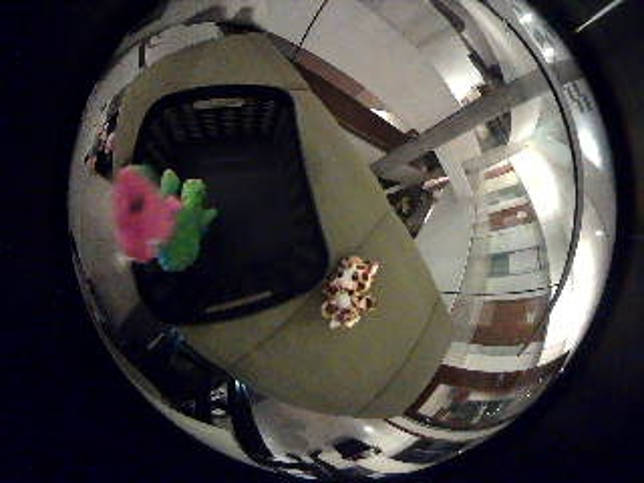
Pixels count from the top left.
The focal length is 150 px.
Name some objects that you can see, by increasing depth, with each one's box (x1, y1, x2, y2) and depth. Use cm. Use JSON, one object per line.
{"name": "black plastic basket", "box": [133, 87, 328, 324], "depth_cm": 29.5}
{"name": "spotted giraffe plush toy", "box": [322, 256, 380, 330], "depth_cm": 31.1}

